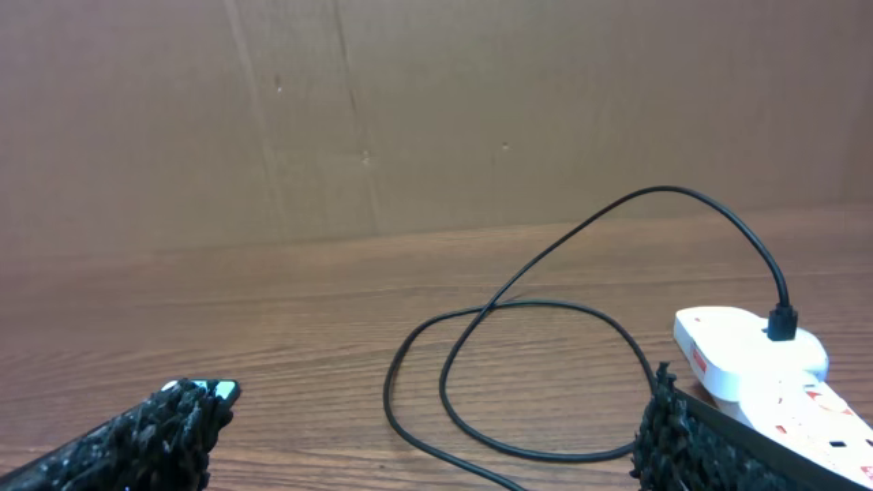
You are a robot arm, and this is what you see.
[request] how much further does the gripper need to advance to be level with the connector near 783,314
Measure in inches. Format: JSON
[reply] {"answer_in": 6.2}
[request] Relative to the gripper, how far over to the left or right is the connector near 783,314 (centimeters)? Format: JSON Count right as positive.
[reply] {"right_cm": 21.5}
